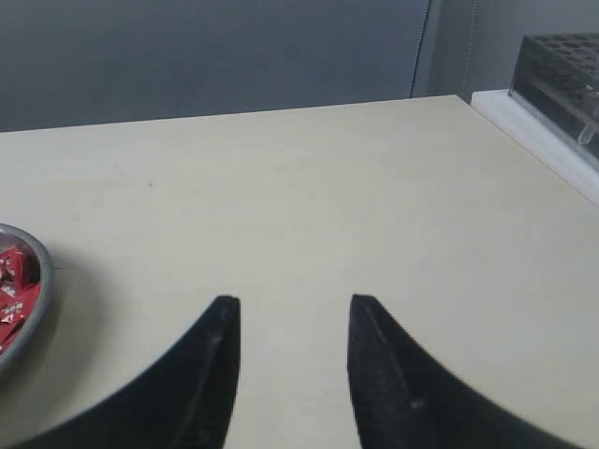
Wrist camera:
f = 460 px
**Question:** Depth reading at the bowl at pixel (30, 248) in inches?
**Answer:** 14.5 inches.

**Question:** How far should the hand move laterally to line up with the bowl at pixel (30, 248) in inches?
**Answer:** 8.2 inches to the left.

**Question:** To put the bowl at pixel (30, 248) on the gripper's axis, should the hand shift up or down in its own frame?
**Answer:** Down.

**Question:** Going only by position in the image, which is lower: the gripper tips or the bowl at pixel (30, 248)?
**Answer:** The gripper tips.

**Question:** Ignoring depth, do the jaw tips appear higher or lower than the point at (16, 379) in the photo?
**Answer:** Higher.

